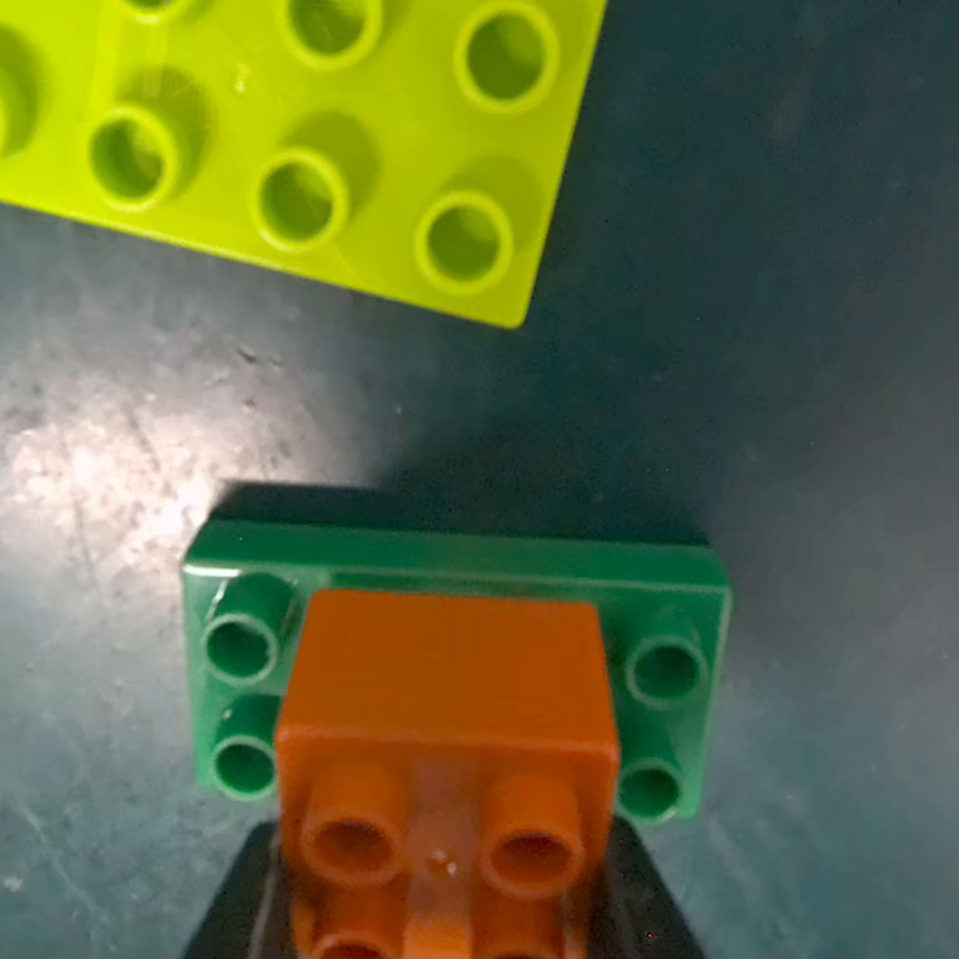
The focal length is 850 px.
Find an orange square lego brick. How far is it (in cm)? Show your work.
Pixel: (445, 739)
Edge pixels: (280, 790), (610, 809)
Size in the image = √((610 - 280)² + (809 - 790)²) = 331 px
Physical size ≈ 3.1 cm
Distance from the camera = focal length × physical size / size in the image = 850 × 3.1 / 331 = 8.0 cm
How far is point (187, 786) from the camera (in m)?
0.123
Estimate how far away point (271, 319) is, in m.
0.099
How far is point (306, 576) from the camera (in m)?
0.099
